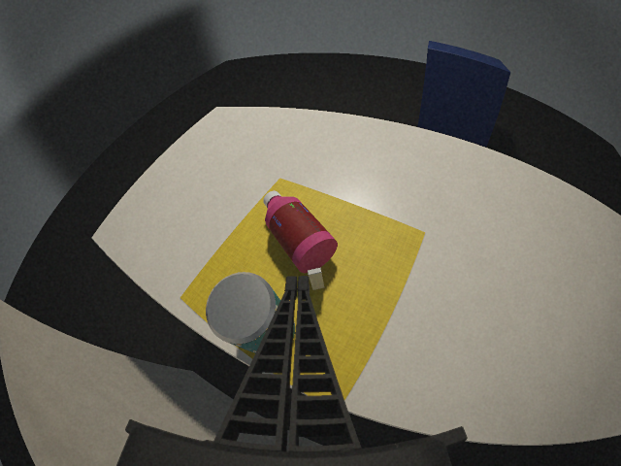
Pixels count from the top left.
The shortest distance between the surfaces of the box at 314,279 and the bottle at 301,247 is 0.017 m.
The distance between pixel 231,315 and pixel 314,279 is 0.122 m.
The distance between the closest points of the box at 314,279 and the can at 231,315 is 0.045 m.
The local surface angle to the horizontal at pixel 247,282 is 0 degrees.
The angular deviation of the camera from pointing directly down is 35 degrees.
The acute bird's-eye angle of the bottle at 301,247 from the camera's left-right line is 56 degrees.
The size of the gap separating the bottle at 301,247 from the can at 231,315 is 0.049 m.
